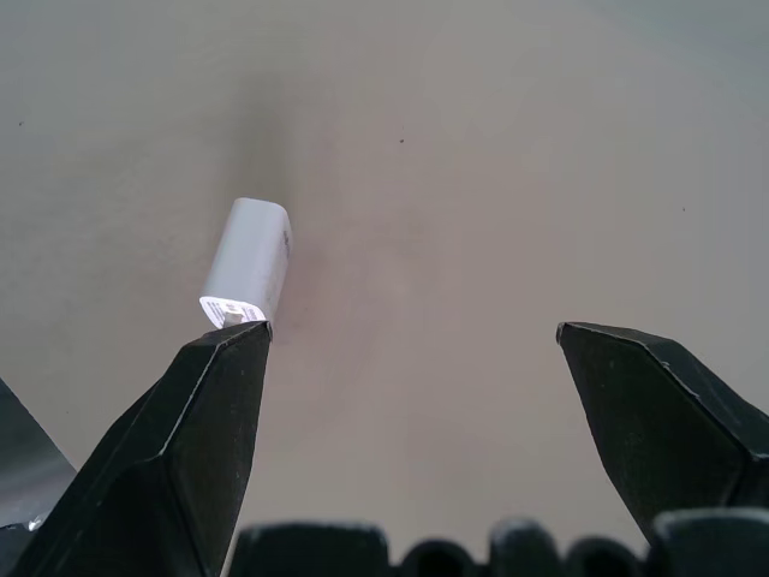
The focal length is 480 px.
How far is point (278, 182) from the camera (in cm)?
23.0
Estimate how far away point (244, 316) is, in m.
0.18
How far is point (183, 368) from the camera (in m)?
0.07
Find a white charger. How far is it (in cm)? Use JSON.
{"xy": [244, 283], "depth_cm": 17.8}
